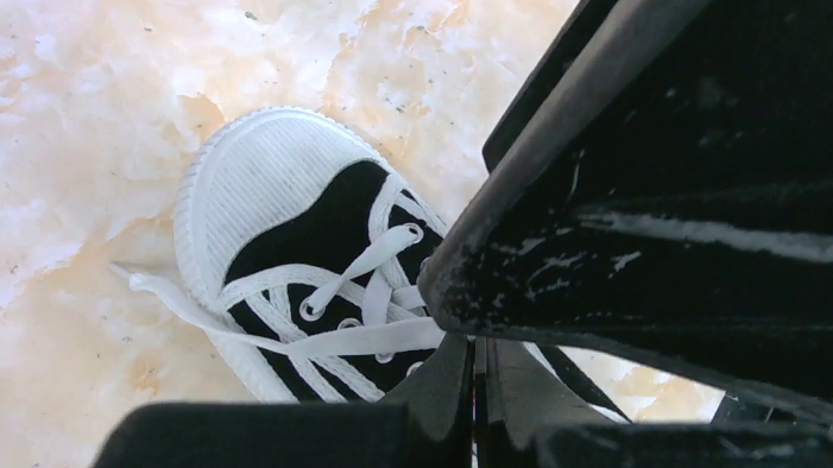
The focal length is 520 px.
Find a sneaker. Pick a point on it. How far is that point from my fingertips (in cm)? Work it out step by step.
Where the fingertips would meet: at (483, 320), depth: about 14.9 cm
Sneaker: at (309, 234), depth: about 18.2 cm
Forward = object depth - fingertip depth = 18.2 - 14.9 = 3.3 cm
Right of the fingertips: about -6.2 cm
Down from the fingertips: about -2.6 cm
Straight-line distance = sqrt(forward^2 + right^2 + down^2) = sqrt(3.3^2 + (-6.2)^2 + (-2.6)^2) = 7.5 cm
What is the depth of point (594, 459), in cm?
3.2
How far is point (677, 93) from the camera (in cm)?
5.1
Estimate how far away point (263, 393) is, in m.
0.174
